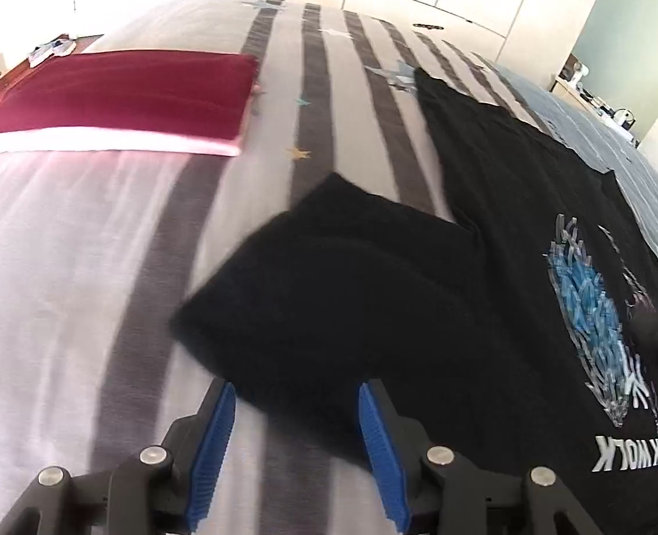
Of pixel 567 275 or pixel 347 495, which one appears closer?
pixel 347 495

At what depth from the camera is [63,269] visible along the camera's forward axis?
0.180 m

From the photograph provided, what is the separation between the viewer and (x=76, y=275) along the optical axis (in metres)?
0.181

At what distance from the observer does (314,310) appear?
201 millimetres

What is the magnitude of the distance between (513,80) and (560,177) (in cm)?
47.7

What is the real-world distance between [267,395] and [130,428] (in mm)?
74

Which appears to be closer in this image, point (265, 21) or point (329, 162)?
point (329, 162)

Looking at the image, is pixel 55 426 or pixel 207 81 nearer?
pixel 55 426

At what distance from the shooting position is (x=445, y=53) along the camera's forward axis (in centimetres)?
66.8

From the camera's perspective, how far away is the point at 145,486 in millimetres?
59

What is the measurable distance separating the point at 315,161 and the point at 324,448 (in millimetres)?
219

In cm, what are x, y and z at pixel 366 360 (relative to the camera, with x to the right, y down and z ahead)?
(2.1, 5.1, 19.0)

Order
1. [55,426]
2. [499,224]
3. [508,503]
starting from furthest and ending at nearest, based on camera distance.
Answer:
[499,224]
[55,426]
[508,503]

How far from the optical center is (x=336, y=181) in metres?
0.276

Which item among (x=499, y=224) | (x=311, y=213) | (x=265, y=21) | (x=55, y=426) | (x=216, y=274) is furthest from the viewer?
(x=265, y=21)

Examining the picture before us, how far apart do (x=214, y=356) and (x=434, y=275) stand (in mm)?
155

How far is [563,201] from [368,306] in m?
0.345

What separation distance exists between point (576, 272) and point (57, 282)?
43.7 cm

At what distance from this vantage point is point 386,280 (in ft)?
0.740

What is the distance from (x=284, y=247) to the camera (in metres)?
0.223

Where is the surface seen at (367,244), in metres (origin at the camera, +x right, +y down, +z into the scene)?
(0.026, -0.016, 0.241)

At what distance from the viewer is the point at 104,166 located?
0.777 feet

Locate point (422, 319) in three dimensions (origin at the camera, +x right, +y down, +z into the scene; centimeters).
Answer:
(5.9, 3.2, 21.4)
